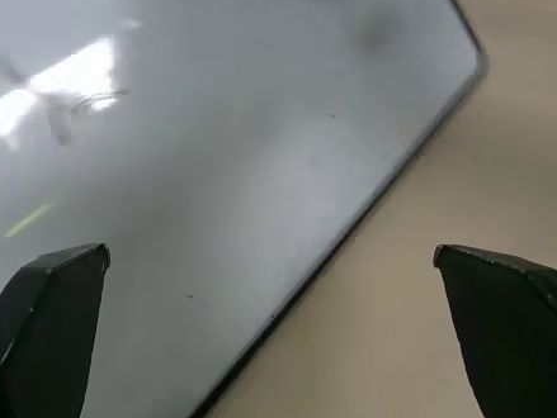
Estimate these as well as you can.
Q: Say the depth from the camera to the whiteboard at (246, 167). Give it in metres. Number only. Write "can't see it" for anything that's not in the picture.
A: 0.189
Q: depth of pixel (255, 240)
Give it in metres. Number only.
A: 0.187
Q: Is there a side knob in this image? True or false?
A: false
